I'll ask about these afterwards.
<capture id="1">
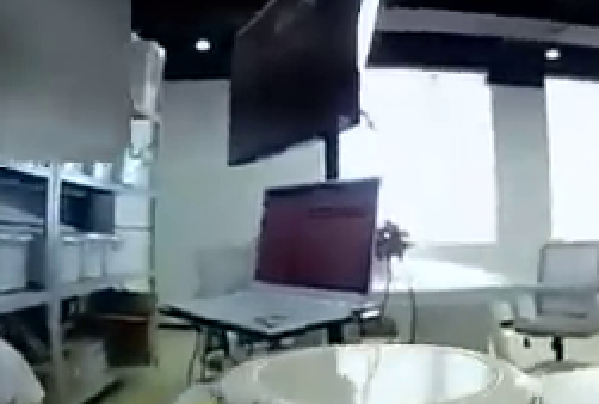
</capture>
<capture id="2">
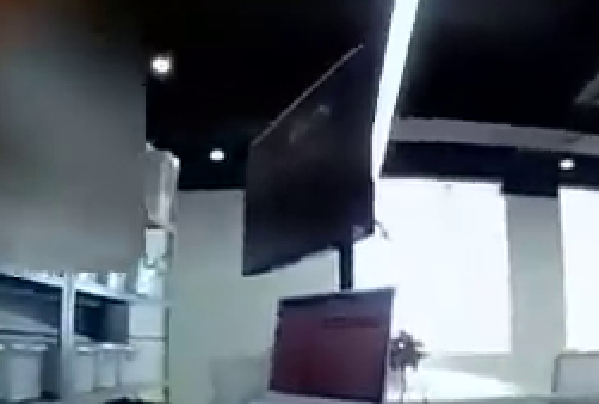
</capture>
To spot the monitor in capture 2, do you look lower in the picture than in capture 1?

yes

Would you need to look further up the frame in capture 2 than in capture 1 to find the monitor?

no

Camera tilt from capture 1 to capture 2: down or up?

up

